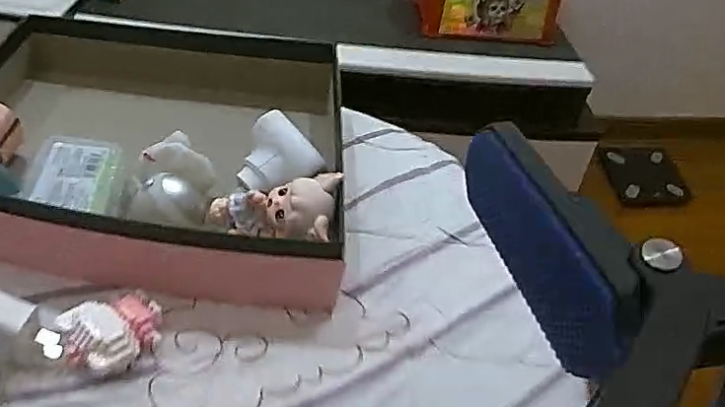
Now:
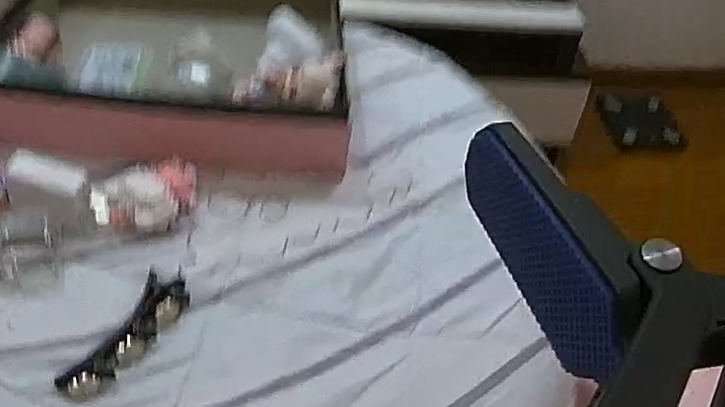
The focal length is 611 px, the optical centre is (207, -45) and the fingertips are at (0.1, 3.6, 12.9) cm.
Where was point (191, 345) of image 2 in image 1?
out of view
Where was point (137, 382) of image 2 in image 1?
out of view
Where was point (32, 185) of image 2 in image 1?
out of view
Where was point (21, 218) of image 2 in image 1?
out of view
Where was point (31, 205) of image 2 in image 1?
out of view
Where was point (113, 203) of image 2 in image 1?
[65, 341]
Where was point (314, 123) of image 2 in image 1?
[302, 254]
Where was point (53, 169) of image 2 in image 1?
out of view
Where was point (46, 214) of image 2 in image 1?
out of view
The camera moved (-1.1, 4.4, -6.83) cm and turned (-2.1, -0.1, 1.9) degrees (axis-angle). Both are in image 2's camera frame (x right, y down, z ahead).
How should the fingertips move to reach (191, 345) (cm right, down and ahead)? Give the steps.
In image 1: out of view, so can't triangulate
Estimated depth ~ 25.8 cm
Right of the camera ~ -0.8 cm
Down from the camera ~ 19.3 cm
Offset = (right, down, depth) - fingertips = (-0.8, 19.3, 25.8) - (0.1, 3.6, 12.9) = (-0.9, 15.7, 12.9) cm
Between the fingers? no
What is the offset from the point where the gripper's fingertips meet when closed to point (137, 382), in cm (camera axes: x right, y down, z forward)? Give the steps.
In image 1: out of view, so can't triangulate
Estimated depth ~ 23.7 cm
Right of the camera ~ -3.3 cm
Down from the camera ~ 20.4 cm
Offset = (right, down, depth) - fingertips = (-3.3, 20.4, 23.7) - (0.1, 3.6, 12.9) = (-3.4, 16.8, 10.8) cm
Between the fingers? no
